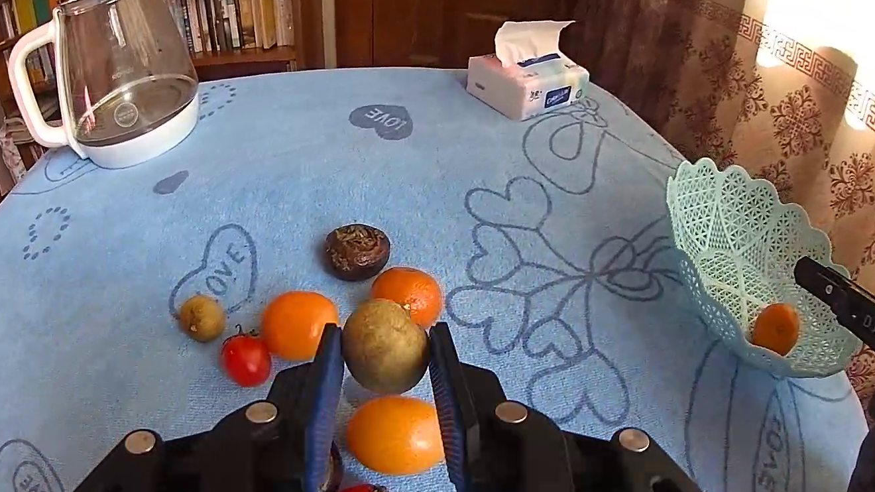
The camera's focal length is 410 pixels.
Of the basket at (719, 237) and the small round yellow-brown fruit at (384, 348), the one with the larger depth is the basket.
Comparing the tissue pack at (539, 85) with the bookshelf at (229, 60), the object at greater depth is the bookshelf.
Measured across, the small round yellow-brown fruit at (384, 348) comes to 2 cm.
